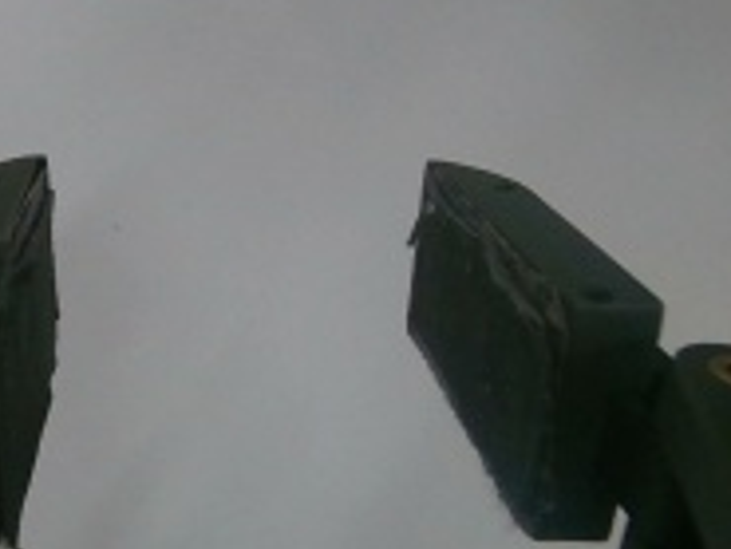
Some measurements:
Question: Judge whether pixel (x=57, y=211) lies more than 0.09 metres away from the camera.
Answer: Yep

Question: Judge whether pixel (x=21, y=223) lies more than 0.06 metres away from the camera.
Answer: Yep

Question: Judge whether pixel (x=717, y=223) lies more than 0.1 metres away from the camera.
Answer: Yep

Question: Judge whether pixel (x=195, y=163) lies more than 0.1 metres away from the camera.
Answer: Yep

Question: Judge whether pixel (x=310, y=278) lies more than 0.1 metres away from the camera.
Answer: Yep

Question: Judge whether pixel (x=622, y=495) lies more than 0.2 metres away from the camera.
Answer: Nope

